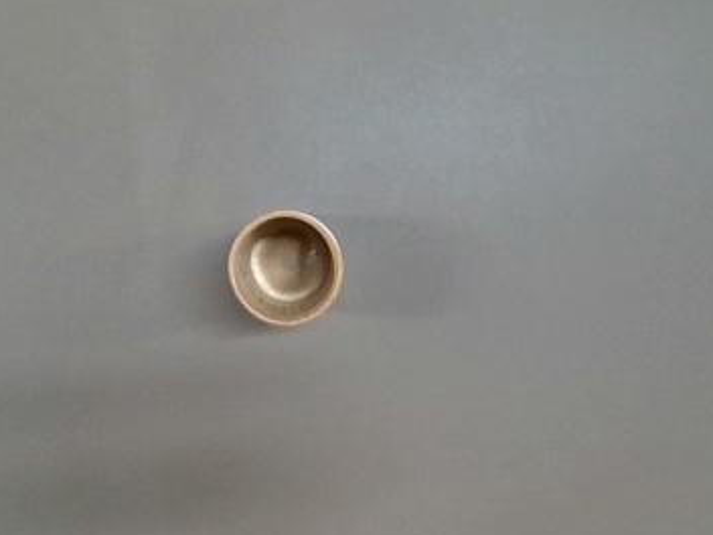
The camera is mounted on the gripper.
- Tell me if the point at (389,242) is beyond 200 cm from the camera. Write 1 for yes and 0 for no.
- 0
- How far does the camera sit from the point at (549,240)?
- 69.0 cm
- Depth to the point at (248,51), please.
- 66.3 cm
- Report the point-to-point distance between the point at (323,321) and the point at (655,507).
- 35.0 cm
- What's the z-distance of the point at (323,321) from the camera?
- 68.3 cm
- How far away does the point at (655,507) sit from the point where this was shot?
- 71.4 cm
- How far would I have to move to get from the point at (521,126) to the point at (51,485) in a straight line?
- 51.8 cm
